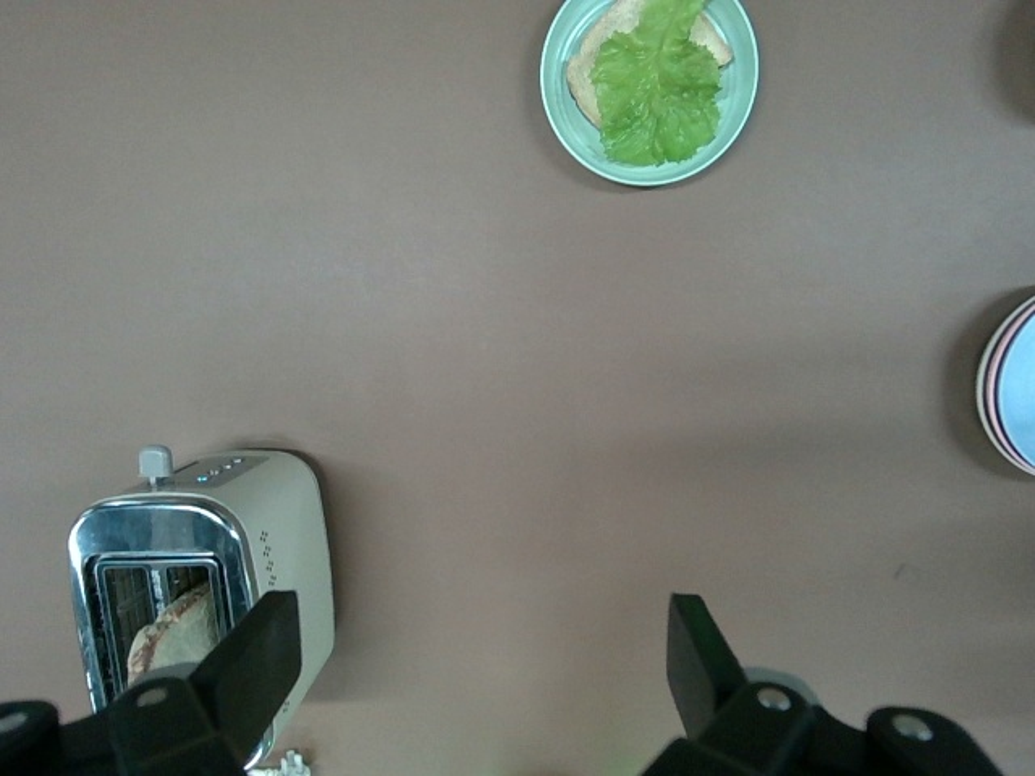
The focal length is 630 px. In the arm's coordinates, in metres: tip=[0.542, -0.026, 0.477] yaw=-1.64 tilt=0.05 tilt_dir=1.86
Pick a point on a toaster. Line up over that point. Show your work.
Toaster: at (228, 526)
Where the gripper would land: (537, 405)
Offset right in the image: about -0.244 m
Offset up in the image: about -0.073 m
Image right, in the arm's axes = (cos(yaw), sin(yaw)) = (cos(-1.64), sin(-1.64)) = (-0.069, -0.998)
Image up, in the arm's axes = (-sin(yaw), cos(yaw)) = (0.998, -0.069)
Move = offset right * image right + offset up * image up = -0.244 * (-0.069, -0.998) + (-0.073) * (0.998, -0.069) = (-0.056, 0.249) m
Target = tip + move = (0.542, -0.026) + (-0.056, 0.249) = (0.486, 0.223) m
Length of the move = sqrt((-0.056)^2 + 0.249^2) = 0.255 m
Lined up already (within 0.02 m)? 0.255 >= 0.02, so no
